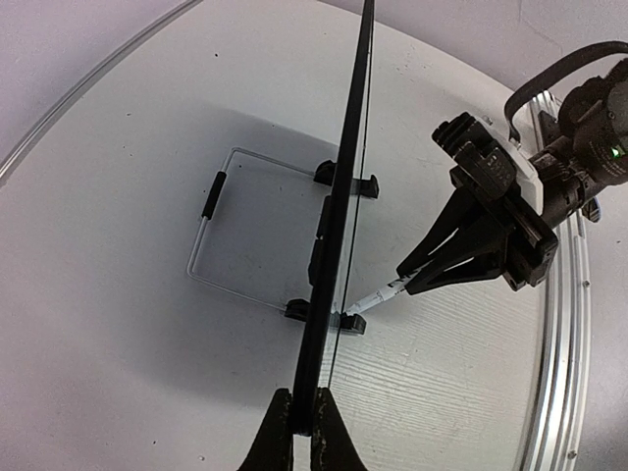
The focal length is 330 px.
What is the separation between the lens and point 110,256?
294mm

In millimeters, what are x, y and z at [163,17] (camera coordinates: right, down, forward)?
(-270, -403, 507)

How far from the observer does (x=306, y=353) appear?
0.262 feet

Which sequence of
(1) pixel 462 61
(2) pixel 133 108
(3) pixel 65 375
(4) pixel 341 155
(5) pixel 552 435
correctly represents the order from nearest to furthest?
(4) pixel 341 155, (3) pixel 65 375, (5) pixel 552 435, (2) pixel 133 108, (1) pixel 462 61

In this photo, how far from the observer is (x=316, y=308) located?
0.275 feet

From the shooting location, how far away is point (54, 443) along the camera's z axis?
0.201 meters

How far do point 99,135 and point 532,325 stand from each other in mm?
593

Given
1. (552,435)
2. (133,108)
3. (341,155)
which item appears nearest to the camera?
(341,155)

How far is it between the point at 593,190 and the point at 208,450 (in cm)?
37.2

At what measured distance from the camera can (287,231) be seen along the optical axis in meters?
0.341

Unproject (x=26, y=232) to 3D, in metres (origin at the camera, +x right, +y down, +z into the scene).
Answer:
(-0.311, 0.003, 0.284)

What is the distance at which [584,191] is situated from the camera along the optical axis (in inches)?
7.51

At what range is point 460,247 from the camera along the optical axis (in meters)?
0.212

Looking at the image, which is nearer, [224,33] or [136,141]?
[136,141]

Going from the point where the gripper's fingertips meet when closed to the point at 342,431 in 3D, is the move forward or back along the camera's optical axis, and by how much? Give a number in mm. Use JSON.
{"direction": "back", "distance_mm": 24}

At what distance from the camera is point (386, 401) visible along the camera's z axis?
0.279 metres

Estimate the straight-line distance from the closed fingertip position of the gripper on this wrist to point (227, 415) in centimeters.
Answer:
20.2

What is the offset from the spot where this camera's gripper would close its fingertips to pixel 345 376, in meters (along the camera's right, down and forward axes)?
(0.037, 0.082, 0.191)

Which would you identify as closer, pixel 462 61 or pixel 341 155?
pixel 341 155

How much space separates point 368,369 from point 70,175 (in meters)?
0.391

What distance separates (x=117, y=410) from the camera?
0.761 feet

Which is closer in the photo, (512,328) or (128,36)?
(512,328)

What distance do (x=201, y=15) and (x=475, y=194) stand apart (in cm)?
57.1

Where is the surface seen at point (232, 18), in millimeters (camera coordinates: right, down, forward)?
(-135, -387, 519)

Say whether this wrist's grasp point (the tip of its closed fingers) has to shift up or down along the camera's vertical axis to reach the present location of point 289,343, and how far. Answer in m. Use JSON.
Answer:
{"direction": "down", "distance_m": 0.052}

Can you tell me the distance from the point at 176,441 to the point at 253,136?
337mm

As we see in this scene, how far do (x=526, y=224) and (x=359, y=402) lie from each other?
20.7 centimetres
